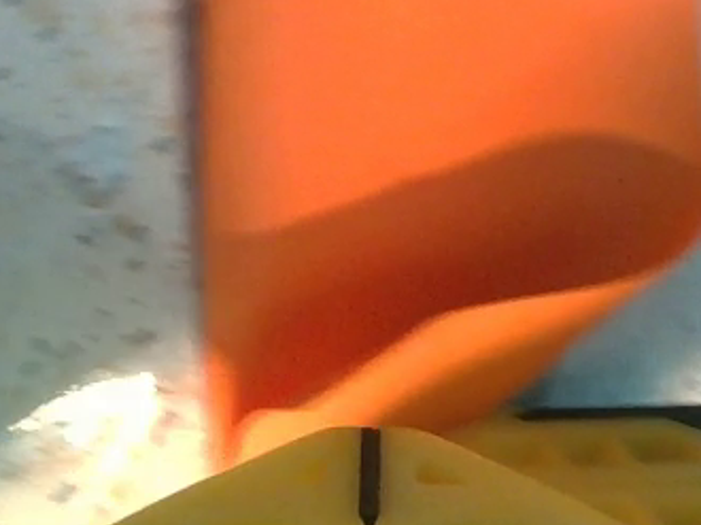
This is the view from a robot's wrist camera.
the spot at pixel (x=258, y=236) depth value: 10.5 centimeters
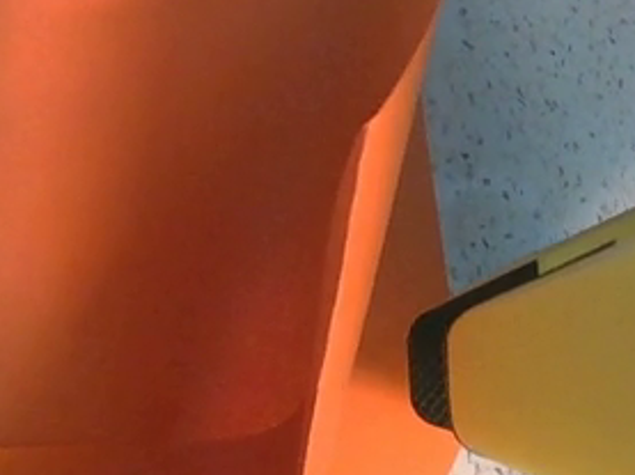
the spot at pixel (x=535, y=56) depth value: 22.3 centimeters
